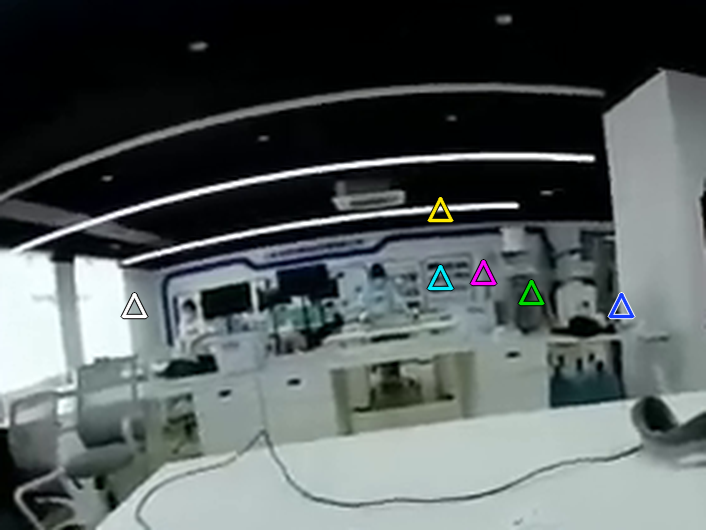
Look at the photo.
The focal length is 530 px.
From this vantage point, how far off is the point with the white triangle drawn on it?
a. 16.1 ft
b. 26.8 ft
a

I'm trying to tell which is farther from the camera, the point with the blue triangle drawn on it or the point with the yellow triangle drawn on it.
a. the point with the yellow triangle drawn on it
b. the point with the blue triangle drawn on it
a

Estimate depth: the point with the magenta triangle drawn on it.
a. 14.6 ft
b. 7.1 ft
a

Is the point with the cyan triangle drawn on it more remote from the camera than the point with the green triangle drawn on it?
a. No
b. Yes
b

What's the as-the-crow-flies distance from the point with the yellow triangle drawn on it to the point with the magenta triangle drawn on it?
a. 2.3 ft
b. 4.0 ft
a

